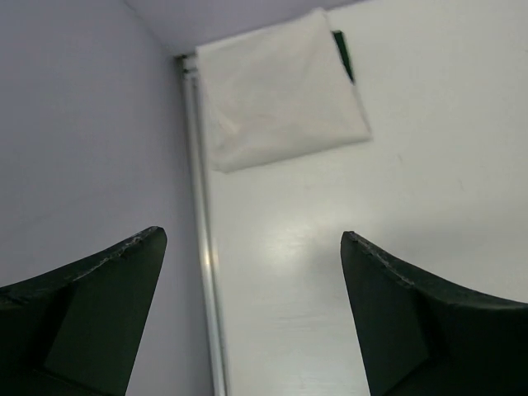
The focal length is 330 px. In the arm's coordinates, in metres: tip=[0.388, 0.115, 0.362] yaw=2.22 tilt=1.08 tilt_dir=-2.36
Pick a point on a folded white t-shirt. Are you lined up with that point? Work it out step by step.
Folded white t-shirt: pixel (280, 91)
Going straight down, the gripper lands at: (315, 253)
Gap right in the picture ≈ -0.042 m
Gap up in the picture ≈ 0.239 m
Picture right, in the arm's axes = (cos(yaw), sin(yaw)) = (cos(2.22), sin(2.22)) = (-0.605, 0.797)
Picture up, in the arm's axes = (-sin(yaw), cos(yaw)) = (-0.797, -0.605)
Move = gap right · picture right + gap up · picture up = -0.042 · (-0.605, 0.797) + 0.239 · (-0.797, -0.605) = (-0.165, -0.178) m
New position = tip + move = (0.388, 0.115) + (-0.165, -0.178) = (0.223, -0.063) m
Length of the move = √((-0.165)² + (-0.178)²) = 0.243 m
Lined up (within 0.02 m)? 0.243 ≥ 0.02, so no
